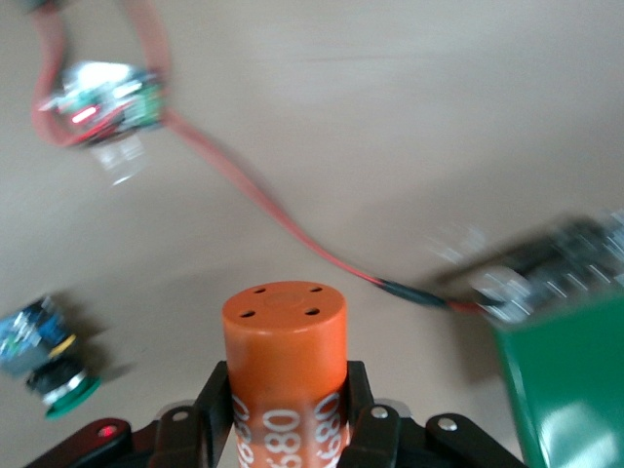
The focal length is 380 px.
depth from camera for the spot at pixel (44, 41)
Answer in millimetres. Roughly 226 millimetres from the viewpoint.
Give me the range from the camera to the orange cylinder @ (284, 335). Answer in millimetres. Approximately 118 millimetres.
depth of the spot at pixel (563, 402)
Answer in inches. It's about 9.9 inches away.
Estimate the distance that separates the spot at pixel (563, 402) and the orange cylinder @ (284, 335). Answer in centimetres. Just about 23.6 centimetres.
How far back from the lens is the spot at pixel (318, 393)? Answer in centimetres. Roughly 12.5 centimetres.
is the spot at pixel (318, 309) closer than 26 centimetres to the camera Yes.
